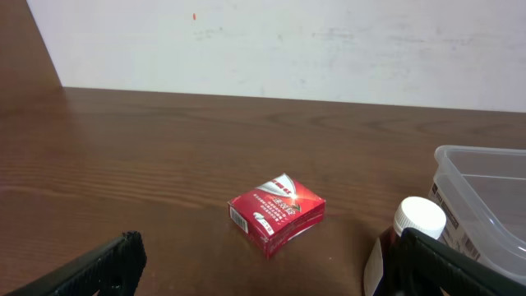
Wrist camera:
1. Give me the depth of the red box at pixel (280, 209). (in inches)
11.1 inches
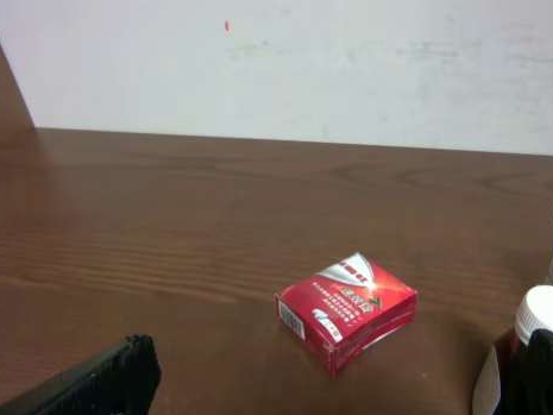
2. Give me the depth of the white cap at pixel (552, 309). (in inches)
7.2 inches
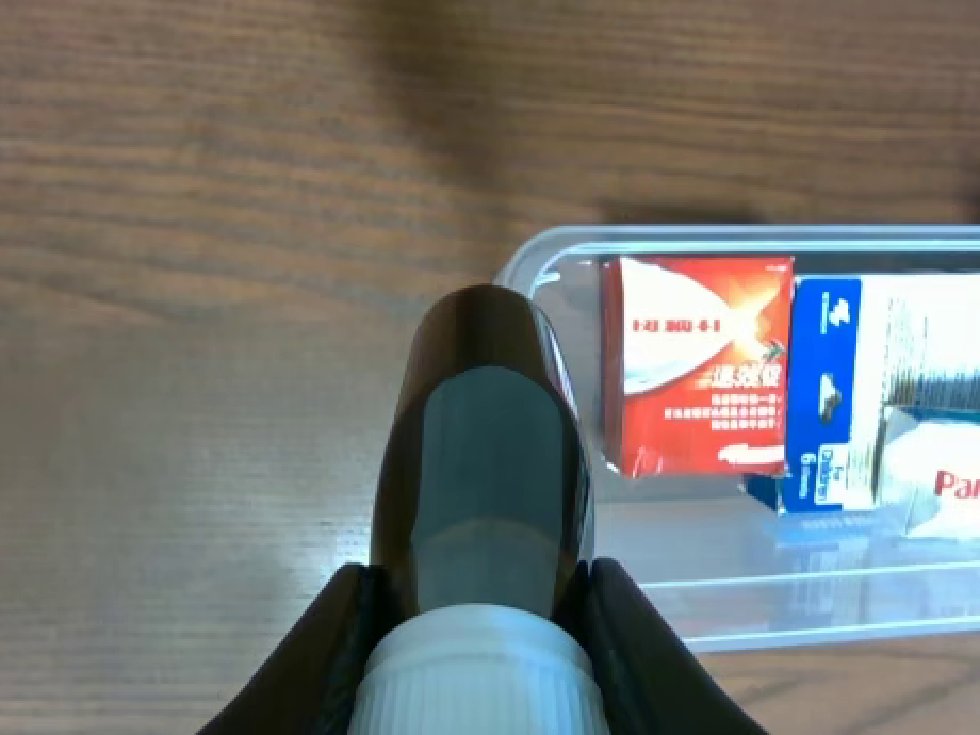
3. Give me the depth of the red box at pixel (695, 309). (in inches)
10.2 inches
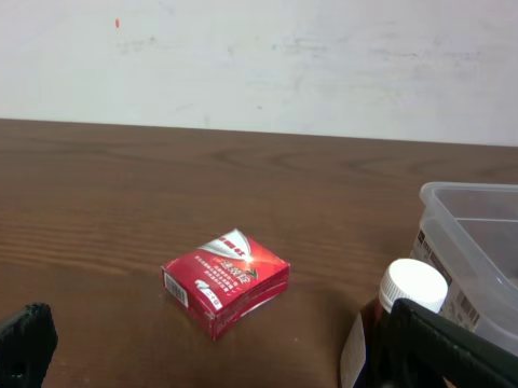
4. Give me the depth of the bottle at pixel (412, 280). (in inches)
7.2 inches
